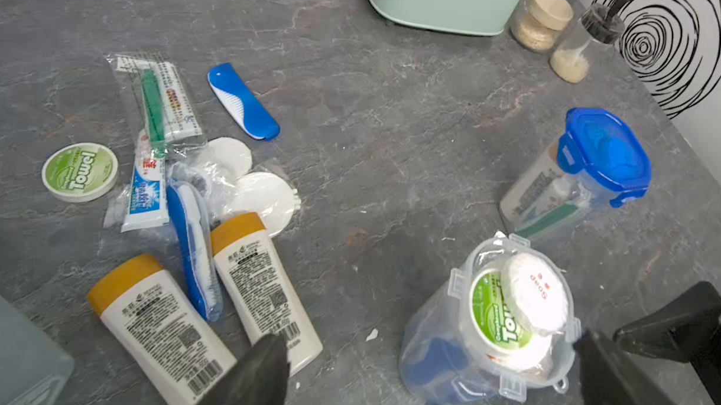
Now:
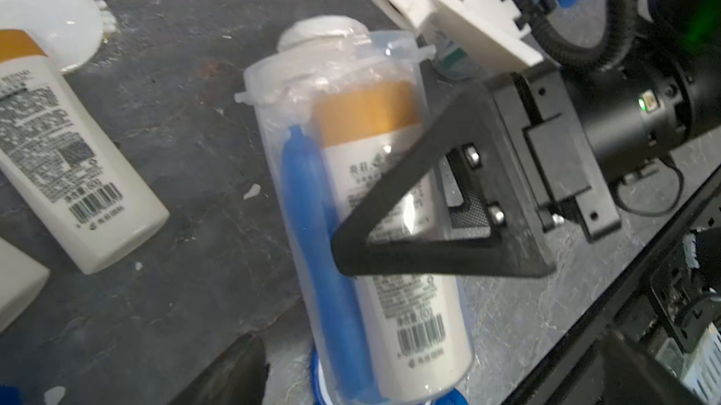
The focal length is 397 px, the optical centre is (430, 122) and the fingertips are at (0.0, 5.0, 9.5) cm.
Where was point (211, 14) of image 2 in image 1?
[354, 195]
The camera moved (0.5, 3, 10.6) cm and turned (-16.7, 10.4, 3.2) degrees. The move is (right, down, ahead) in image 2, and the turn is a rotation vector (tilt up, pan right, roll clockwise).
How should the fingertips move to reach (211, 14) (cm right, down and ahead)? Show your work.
In image 1: (354, 195)
Lens distortion: small, but non-square pixels can throw off triangulation
Depth by eye ~ 27.2 cm
Right of the camera ~ -15.0 cm
Down from the camera ~ -7.0 cm
Offset = (right, down, depth) - fingertips = (-15.0, -7.0, 27.2) - (0.0, 5.0, 9.5) = (-15.0, -12.0, 17.7) cm
Between the fingers? no
